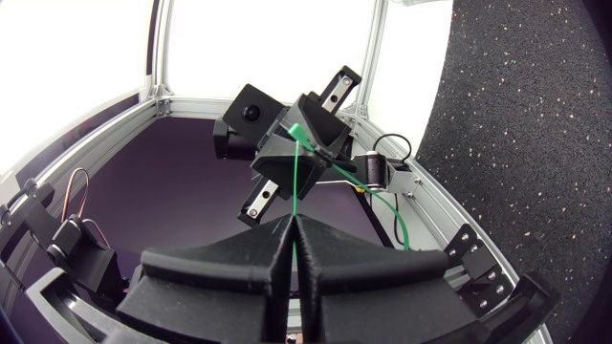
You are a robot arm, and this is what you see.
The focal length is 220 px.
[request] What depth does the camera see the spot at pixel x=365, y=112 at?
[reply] 758 millimetres.
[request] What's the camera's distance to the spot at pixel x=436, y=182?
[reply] 387 millimetres.
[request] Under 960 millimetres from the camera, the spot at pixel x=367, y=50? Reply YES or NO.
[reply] YES.
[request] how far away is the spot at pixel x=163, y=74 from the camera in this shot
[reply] 628 millimetres.
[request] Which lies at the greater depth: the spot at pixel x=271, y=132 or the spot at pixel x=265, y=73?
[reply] The spot at pixel x=265, y=73.
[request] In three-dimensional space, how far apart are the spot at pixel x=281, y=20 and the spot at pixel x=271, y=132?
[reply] 621 millimetres.
